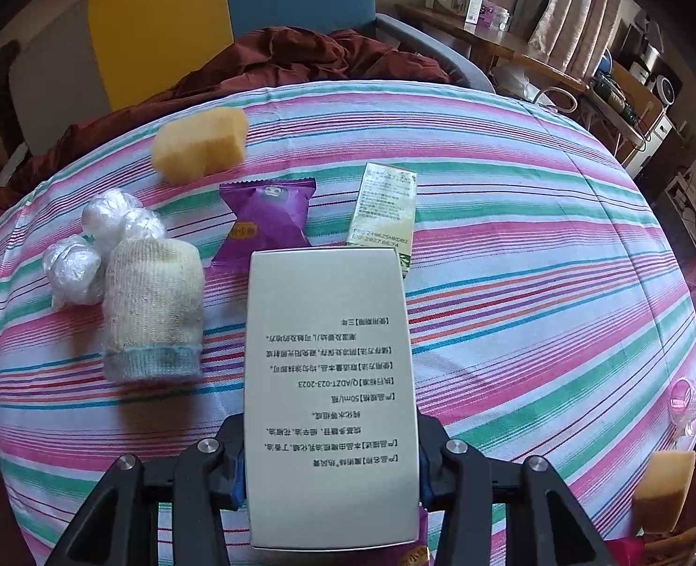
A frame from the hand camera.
the surface at (558, 307) z-depth: 0.16 metres
Euclidean the surface at (229, 239)–the surface at (555, 332): 0.20 metres
farthest of the surface at (126, 274) and the surface at (555, 332): the surface at (555, 332)
the surface at (357, 110) camera range: 0.23 metres
spatial distance the surface at (126, 274) to the surface at (565, 251): 0.28 metres
the surface at (357, 110) to the surface at (558, 307) dist: 0.23 metres
